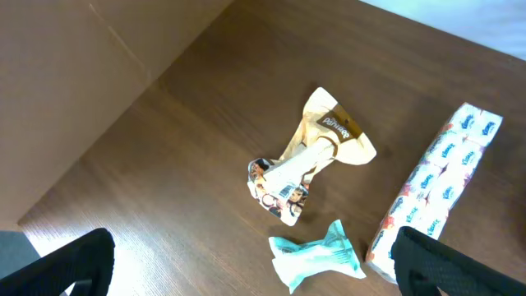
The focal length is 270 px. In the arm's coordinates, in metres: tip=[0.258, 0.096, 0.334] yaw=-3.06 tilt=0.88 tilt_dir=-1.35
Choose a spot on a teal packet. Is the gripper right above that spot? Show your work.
Teal packet: at (316, 259)
Spot straight below the gripper: (296, 258)
Offset right in the picture ≈ 0.028 m
Offset up in the picture ≈ 0.000 m
Picture right, in the arm's axes = (cos(yaw), sin(yaw)) = (cos(-3.06), sin(-3.06)) = (-0.997, -0.082)
Picture up, in the arm's axes = (-sin(yaw), cos(yaw)) = (0.082, -0.997)
Move = offset right * picture right + offset up * picture up = 0.028 * (-0.997, -0.082) + 0.000 * (0.082, -0.997) = (-0.028, -0.002) m
New position = tip + move = (0.258, 0.096) + (-0.028, -0.002) = (0.230, 0.094) m
Distance to move = sqrt((-0.028)^2 + (-0.002)^2) = 0.028 m
Lined up (within 0.02 m)? 0.028 >= 0.02, so no
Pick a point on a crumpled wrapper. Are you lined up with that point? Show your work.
Crumpled wrapper: at (308, 164)
Spot straight below the gripper: (296, 258)
Offset right in the picture ≈ 0.024 m
Offset up in the picture ≈ 0.142 m
Picture right, in the arm's axes = (cos(yaw), sin(yaw)) = (cos(-3.06), sin(-3.06)) = (-0.997, -0.082)
Picture up, in the arm's axes = (-sin(yaw), cos(yaw)) = (0.082, -0.997)
Move = offset right * picture right + offset up * picture up = 0.024 * (-0.997, -0.082) + 0.142 * (0.082, -0.997) = (-0.012, -0.144) m
New position = tip + move = (0.258, 0.096) + (-0.012, -0.144) = (0.246, -0.048) m
Distance to move = sqrt((-0.012)^2 + (-0.144)^2) = 0.144 m
Lined up (within 0.02 m)? 0.144 >= 0.02, so no
